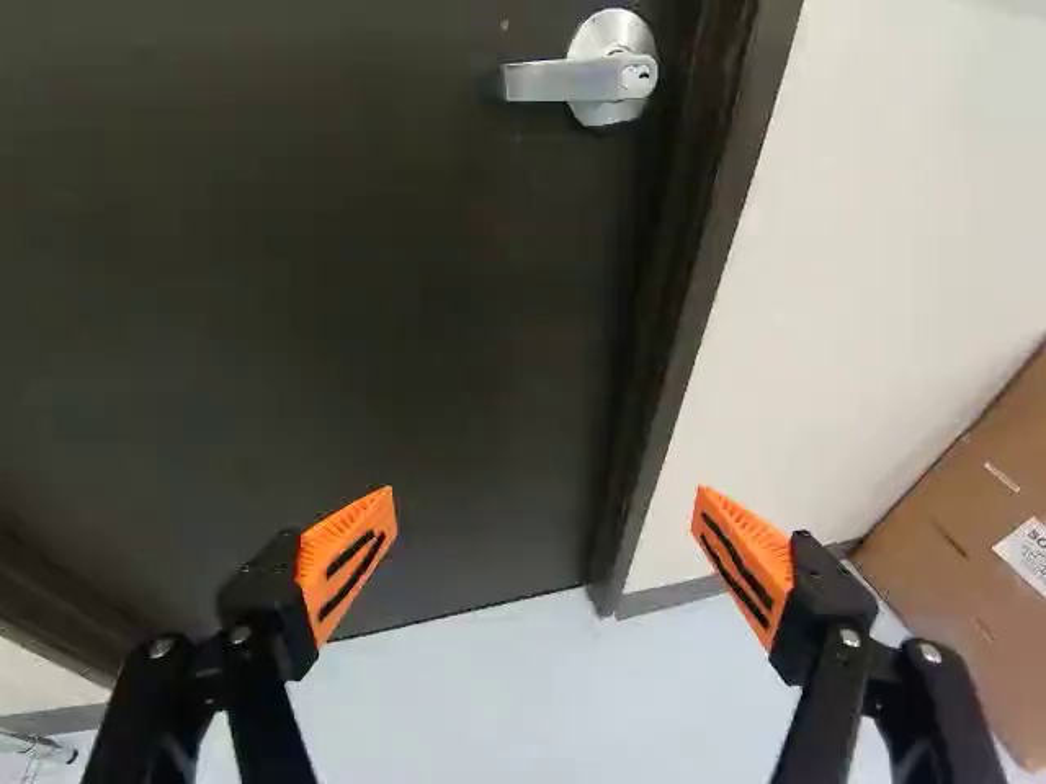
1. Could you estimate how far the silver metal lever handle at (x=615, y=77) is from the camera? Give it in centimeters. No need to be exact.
approx. 30 cm
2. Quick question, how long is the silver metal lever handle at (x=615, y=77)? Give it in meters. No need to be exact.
approx. 0.12 m
